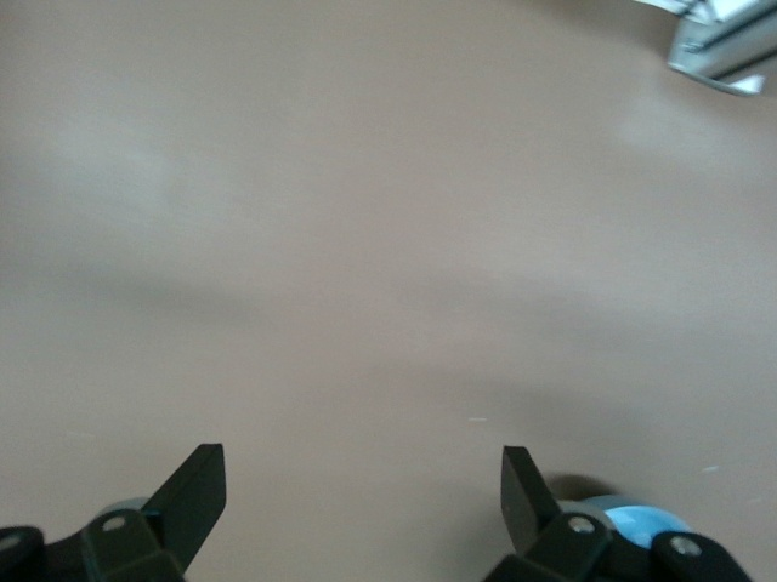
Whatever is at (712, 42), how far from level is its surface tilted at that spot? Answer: approx. 83 deg
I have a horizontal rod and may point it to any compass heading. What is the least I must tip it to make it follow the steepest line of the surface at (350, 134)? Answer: approx. 0 deg
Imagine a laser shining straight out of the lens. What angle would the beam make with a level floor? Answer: approx. 82 deg
